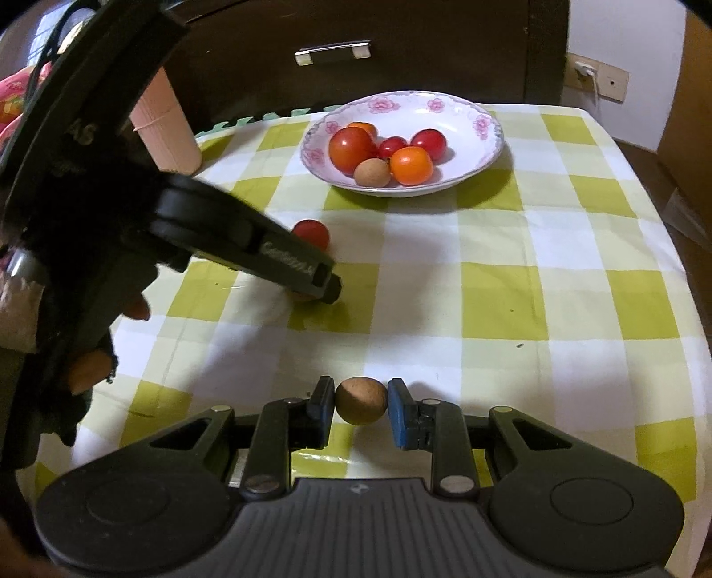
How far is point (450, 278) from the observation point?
0.709 feet

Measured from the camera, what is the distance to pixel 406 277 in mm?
223

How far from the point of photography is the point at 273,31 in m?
0.295

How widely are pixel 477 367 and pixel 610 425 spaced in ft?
0.302

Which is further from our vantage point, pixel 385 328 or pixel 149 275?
pixel 385 328

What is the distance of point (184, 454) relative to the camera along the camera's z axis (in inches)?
2.42

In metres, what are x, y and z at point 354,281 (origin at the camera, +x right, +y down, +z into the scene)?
(-0.003, -0.020, 0.229)

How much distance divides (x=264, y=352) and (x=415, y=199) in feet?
0.553

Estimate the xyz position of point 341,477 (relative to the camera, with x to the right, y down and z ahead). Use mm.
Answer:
(-9, 89, 162)

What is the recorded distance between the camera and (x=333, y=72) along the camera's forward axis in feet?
1.111

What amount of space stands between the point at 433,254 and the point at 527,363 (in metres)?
0.100

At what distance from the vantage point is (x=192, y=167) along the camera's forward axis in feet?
1.143

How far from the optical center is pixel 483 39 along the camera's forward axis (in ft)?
0.844

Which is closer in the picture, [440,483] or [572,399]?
[440,483]

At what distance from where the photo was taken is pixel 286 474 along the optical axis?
62 mm

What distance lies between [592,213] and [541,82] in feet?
0.641

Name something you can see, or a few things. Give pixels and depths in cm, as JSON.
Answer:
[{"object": "metal handle", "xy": [332, 52], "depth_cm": 30.1}, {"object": "pink ribbed cylindrical cup", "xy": [169, 129], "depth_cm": 29.2}]

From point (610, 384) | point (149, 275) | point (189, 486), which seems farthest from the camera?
point (610, 384)
